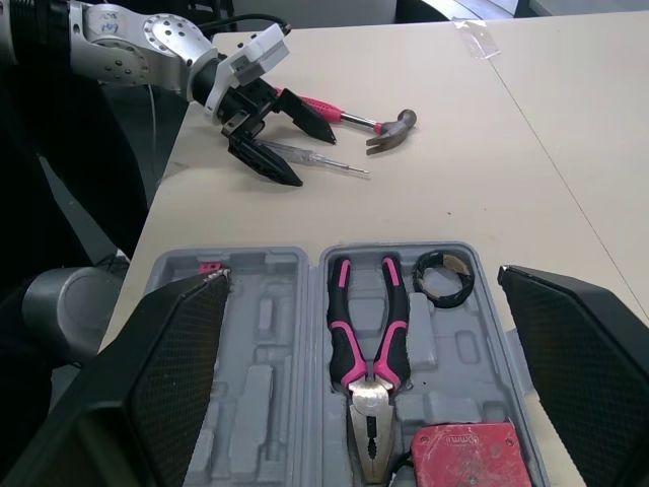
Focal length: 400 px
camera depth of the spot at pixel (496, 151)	41 centimeters.
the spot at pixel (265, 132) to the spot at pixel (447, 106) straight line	22 centimeters.
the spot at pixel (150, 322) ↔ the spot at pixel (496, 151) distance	42 centimeters.
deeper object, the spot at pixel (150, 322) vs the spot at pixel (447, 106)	The spot at pixel (447, 106).
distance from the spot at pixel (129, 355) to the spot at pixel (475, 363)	24 centimeters.
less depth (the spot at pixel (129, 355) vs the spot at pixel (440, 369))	The spot at pixel (129, 355).
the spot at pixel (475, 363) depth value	25 centimeters.
